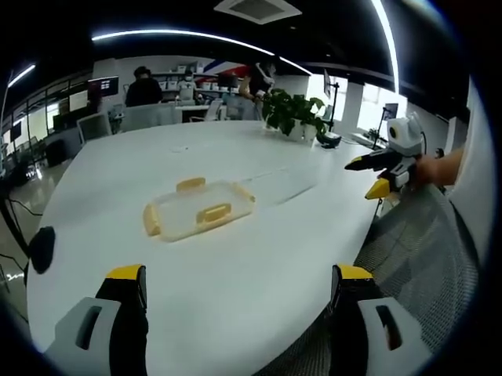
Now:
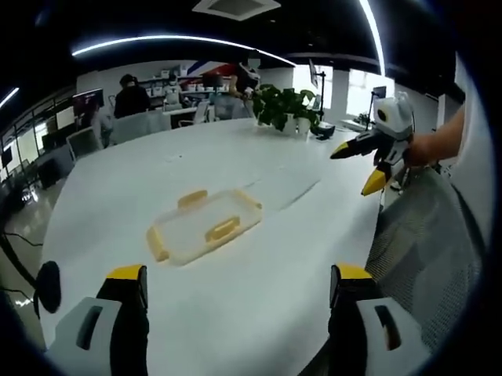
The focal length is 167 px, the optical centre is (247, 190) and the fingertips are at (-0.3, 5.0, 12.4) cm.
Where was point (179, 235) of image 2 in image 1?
[173, 215]
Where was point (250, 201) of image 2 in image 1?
[245, 194]
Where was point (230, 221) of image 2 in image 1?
[221, 207]
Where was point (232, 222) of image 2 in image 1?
[223, 208]
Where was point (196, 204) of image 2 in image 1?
[194, 190]
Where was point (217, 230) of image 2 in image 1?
[208, 213]
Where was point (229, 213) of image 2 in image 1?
[222, 200]
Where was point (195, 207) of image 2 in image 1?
[193, 192]
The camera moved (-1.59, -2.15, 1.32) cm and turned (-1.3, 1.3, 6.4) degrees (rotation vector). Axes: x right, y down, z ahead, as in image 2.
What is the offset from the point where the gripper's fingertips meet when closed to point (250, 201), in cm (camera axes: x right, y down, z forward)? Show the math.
Same point in image 1: (245, 194)
Lens distortion: too large to triangulate
Depth ~ 32.5 cm
Right of the camera ~ 0.6 cm
Down from the camera ~ 2.3 cm
Offset = (right, down, depth) - fingertips = (0.6, 2.3, 32.5) - (-0.3, 5.0, 12.4) = (0.9, -2.7, 20.1) cm
Between the fingers? no
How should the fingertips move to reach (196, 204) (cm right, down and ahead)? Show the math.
Same point in image 1: (194, 190)
Lens distortion: small
Without the rotation = (194, 190) rotated by (1.3, -1.3, -6.4) degrees = (190, 192)
Parallax in y = 192 - 204 = -12 px
Pixels from centre = 192 - 190 = 2 px
Depth = (focal length * move down - pixels from centre * move ahead) / parallax = (167 * (-2.15) - 2 * 1.32) / (-12) = (-359.05 - 2.64) / (-12) = -361.69 / (-12) = 30.1 cm
Right of the camera ~ -9.5 cm
Down from the camera ~ 2.8 cm
Offset = (right, down, depth) - fingertips = (-9.5, 2.8, 30.1) - (-0.3, 5.0, 12.4) = (-9.2, -2.2, 17.7) cm
Between the fingers? no
